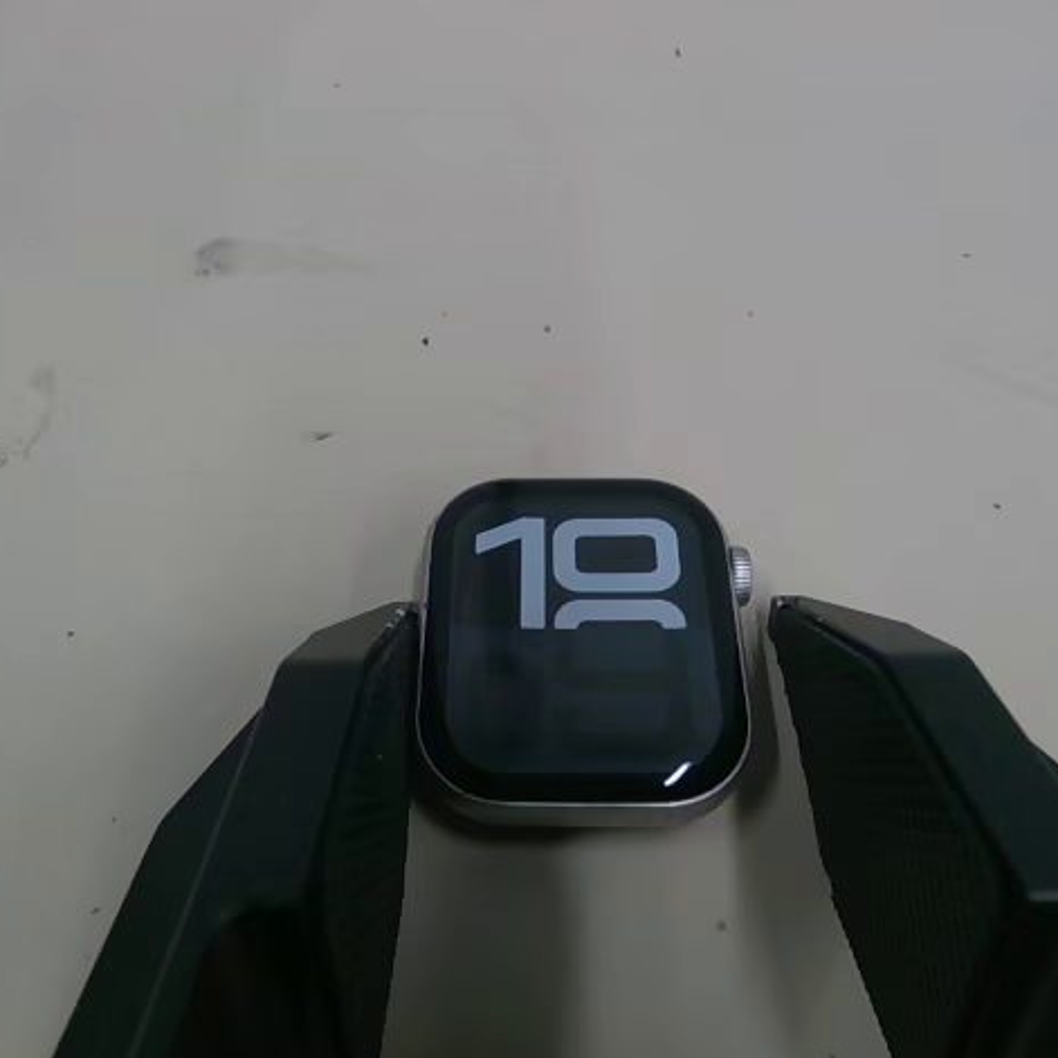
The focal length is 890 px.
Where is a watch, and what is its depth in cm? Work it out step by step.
Pixel: (580, 639)
Endpoints: (584, 479), (584, 825)
Size in pixels = 825 - 479 = 346 px
Real size ~ 3.8 cm
Depth = focal length * real size / size in pixels = 890 * 3.8 / 346 = 9.8 cm
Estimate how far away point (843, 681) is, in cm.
8.2
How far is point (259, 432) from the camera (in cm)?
12.3
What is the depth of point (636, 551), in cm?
9.7
